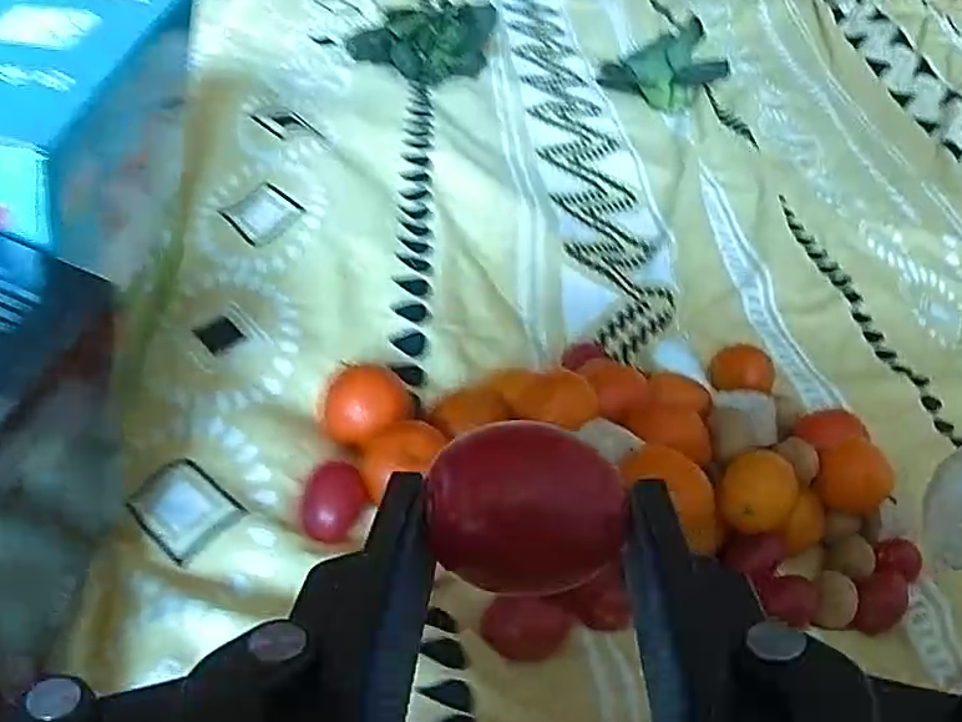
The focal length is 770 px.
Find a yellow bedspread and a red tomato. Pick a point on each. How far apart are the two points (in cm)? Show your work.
Yellow bedspread: at (896, 202), depth ≈ 67.9 cm
Red tomato: at (522, 506), depth ≈ 11.0 cm
Difference across the image ≈ 37.1 cm
Depth difference = 67.9 − 11.0 = 56.9 cm
Total distance = √(difference across the image² + depth difference²) = √(37.1² + 56.9²) = 67.9 cm
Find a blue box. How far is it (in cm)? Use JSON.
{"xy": [38, 117], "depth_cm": 17.1}
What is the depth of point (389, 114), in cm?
52.4
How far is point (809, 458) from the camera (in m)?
0.325
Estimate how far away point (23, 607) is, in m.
0.145
